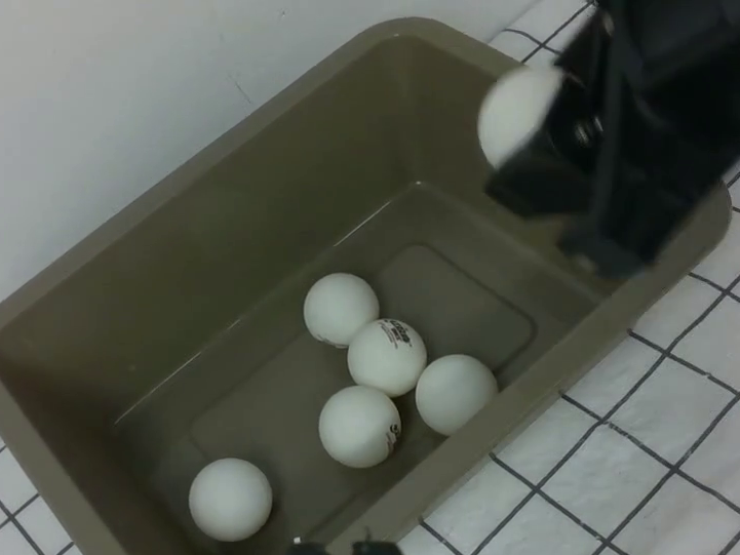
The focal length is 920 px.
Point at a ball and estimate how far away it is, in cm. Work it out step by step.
Location: (231, 485)
Opposite edges: (189, 500), (271, 500)
Apparent size = 271 - 189 = 82 px
Actual size ~ 3.9 cm
Depth = focal length * actual size / apparent size = 920 * 3.9 / 82 = 43.8 cm
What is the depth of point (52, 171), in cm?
45.4
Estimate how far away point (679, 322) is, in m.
0.46
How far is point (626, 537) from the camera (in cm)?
41.2
